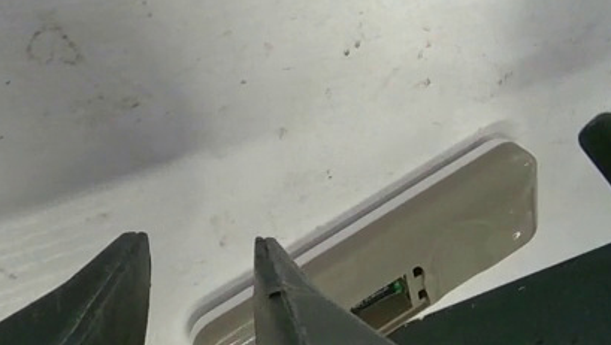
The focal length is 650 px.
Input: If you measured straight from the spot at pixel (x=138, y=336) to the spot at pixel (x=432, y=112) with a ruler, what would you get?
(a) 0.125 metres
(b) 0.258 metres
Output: a
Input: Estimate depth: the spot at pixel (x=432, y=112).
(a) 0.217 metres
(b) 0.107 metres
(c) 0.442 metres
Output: a
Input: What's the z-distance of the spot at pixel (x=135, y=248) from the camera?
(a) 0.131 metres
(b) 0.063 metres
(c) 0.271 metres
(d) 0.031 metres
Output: a
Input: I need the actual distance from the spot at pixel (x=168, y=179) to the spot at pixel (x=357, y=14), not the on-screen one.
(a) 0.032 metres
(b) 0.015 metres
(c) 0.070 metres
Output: c
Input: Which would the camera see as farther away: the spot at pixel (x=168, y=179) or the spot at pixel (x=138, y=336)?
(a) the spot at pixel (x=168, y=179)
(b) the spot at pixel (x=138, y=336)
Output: a
